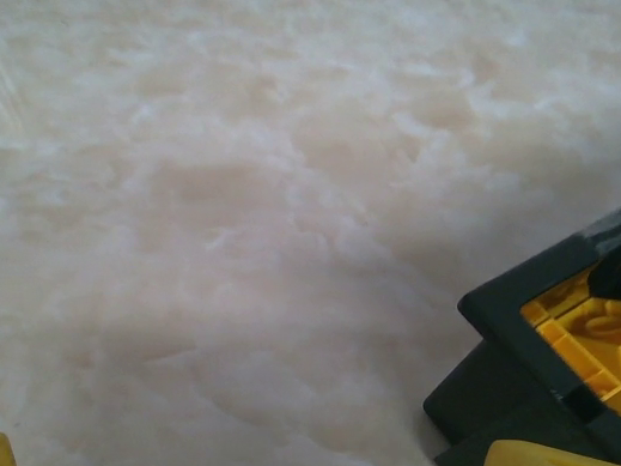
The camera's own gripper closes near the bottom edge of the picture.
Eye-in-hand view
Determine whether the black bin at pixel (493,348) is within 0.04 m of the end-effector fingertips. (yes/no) no
